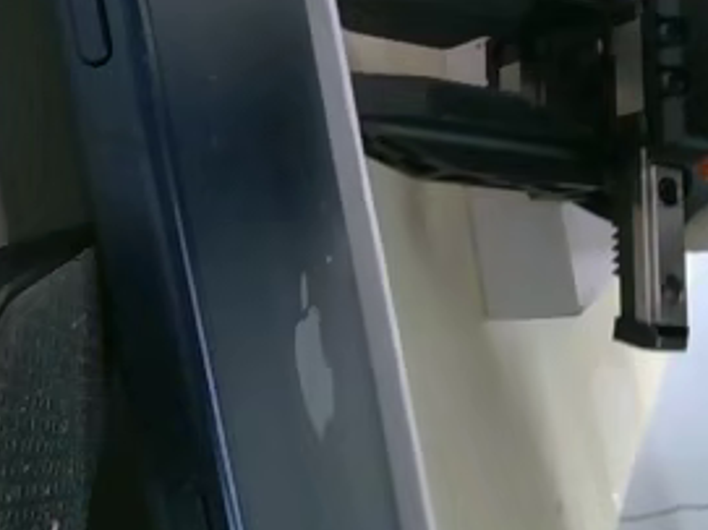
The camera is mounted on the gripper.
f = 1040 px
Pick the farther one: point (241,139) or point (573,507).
point (573,507)
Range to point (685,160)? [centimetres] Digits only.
21.2
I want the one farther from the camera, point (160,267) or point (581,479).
point (581,479)
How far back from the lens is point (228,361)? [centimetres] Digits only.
10.0
